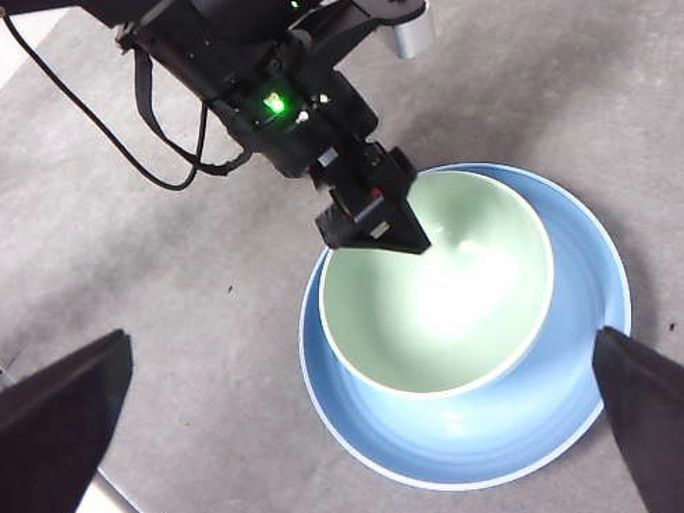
1. Need the vertical delta between the gripper's pointing axis and the plate near 574,395 in gripper coordinates.
1: down 5.8 inches
2: up 5.8 inches
1
2. how far till the fingertips are even with the plate near 574,395
1: 3.5 inches
2: 6.7 inches
2
3. Ignoring left-right and up-down, how far ahead of the fingers along the approach axis is the bowl near 442,299?
1: 9.5 inches
2: 20.3 inches
1
4. Should the end effector go left or right so it's aligned with the plate near 574,395?
1: right
2: left
1
5. How far to the left or right of where the gripper is pointing is the bowl near 442,299?
1: left 2.0 inches
2: right 2.0 inches
2
